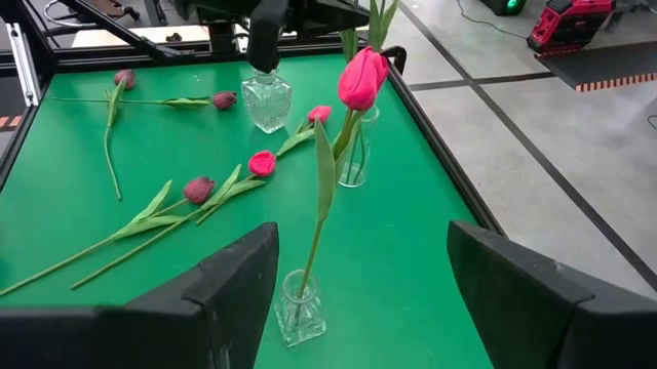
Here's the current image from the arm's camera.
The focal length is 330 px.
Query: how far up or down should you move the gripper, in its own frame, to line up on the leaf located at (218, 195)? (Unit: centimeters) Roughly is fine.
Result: 14 cm down
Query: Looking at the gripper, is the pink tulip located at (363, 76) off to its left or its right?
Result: right
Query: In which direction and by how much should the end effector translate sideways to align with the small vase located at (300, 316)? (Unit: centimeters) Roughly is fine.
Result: 4 cm to the left
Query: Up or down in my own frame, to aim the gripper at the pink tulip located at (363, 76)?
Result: up
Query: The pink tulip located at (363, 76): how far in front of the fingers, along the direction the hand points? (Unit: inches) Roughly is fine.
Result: 6 in
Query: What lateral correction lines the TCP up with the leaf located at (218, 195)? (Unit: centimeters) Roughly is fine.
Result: 18 cm to the left
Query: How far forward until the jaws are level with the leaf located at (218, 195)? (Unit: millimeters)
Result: 373 mm
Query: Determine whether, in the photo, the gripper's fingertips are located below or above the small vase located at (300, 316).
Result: above
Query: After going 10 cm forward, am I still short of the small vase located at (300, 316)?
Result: yes
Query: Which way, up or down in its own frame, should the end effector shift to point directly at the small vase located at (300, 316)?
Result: down
